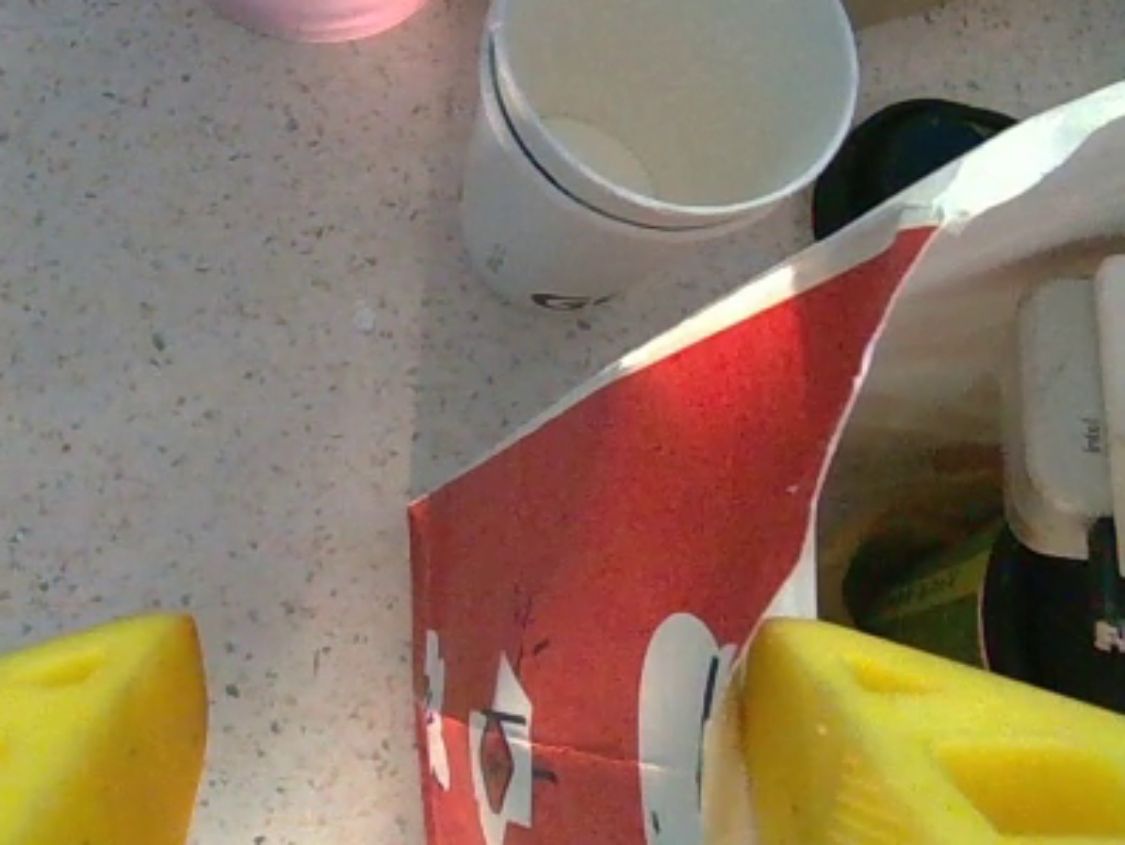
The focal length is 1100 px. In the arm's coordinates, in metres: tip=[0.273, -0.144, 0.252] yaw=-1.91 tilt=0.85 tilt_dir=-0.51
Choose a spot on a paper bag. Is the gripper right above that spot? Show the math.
Paper bag: at (626, 614)
Where the gripper would land: (314, 681)
Gap right in the picture ≈ 0.022 m
Gap up in the picture ≈ 0.007 m
Picture right, in the arm's axes = (cos(yaw), sin(yaw)) = (cos(-1.91), sin(-1.91)) = (-0.333, -0.943)
Picture up, in the arm's axes = (-sin(yaw), cos(yaw)) = (0.943, -0.333)
Move = gap right × picture right + gap up × picture up = 0.022 × (-0.333, -0.943) + 0.007 × (0.943, -0.333) = (-0.001, -0.023) m
Target = tip + move = (0.273, -0.144) + (-0.001, -0.023) = (0.272, -0.167) m
Distance to move = √((-0.001)² + (-0.023)²) = 0.023 m
Lined up (within 0.02 m)? 0.023 ≥ 0.02, so no
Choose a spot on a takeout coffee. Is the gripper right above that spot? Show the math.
Takeout coffee: at (668, 91)
Where the gripper would land: (314, 681)
Gap right in the picture ≈ 0.091 m
Gap up in the picture ≈ 0.163 m
Picture right, in the arm's axes = (cos(yaw), sin(yaw)) = (cos(-1.91), sin(-1.91)) = (-0.333, -0.943)
Picture up, in the arm's axes = (-sin(yaw), cos(yaw)) = (0.943, -0.333)
Move = gap right × picture right + gap up × picture up = 0.091 × (-0.333, -0.943) + 0.163 × (0.943, -0.333) = (0.123, -0.140) m
Target = tip + move = (0.273, -0.144) + (0.123, -0.140) = (0.396, -0.284) m
Distance to move = √(0.123² + (-0.140)²) = 0.186 m
Lined up (within 0.02 m)? 0.186 ≥ 0.02, so no
